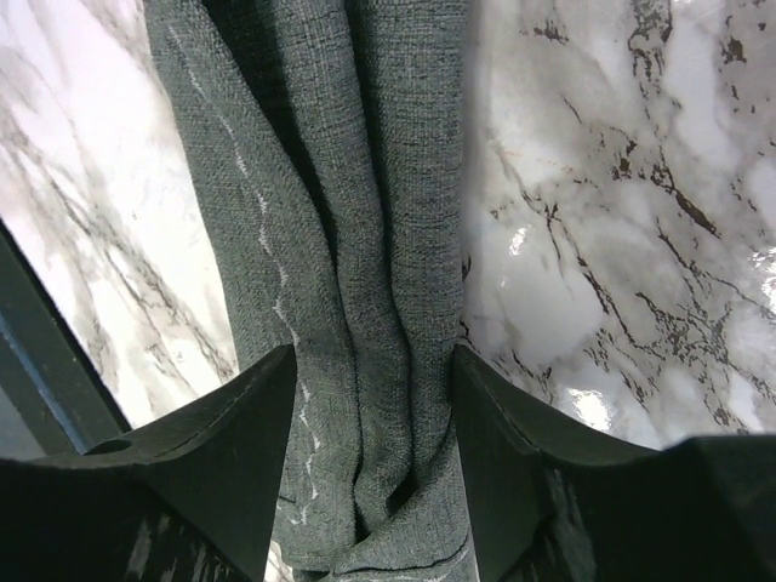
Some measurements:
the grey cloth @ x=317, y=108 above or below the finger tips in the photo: above
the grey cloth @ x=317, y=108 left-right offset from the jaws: 0.5 inches left
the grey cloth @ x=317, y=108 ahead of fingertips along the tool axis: 1.0 inches
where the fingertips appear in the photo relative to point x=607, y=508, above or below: above
